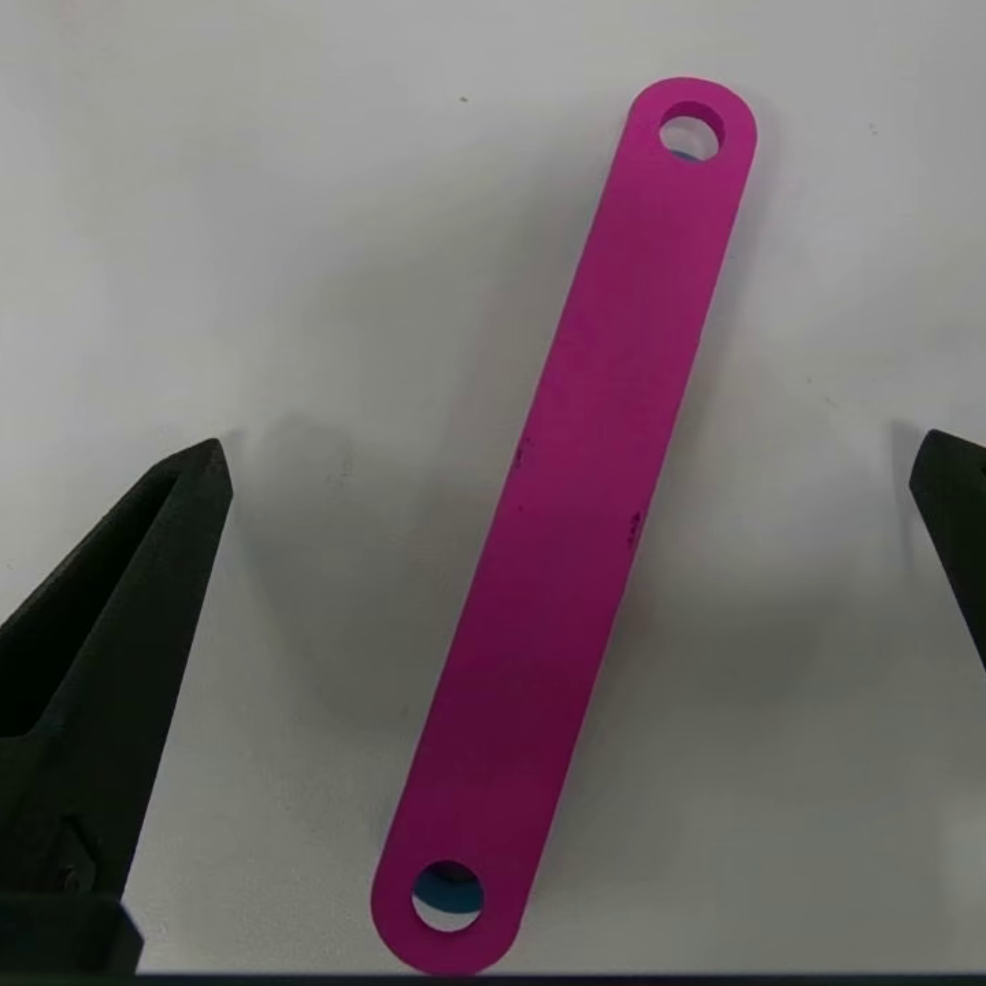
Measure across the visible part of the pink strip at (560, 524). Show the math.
Physical span ≈ 1.9 cm
Endpoints: (497, 505), (634, 547)
Span in pixels = sqrt((634 - 497)^2 + (547 - 505)^2) = 143 px
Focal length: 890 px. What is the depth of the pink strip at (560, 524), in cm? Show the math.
Depth = focal length * physical span / span in pixels = 890 * 1.9 / 143 = 11.8 cm
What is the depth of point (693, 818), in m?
0.128
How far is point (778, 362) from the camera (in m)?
0.141
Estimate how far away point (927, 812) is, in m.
0.128
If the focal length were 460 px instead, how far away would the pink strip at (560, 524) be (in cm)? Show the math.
Depth = focal length * physical span / span in pixels = 460 * 1.9 / 143 = 6.1 cm
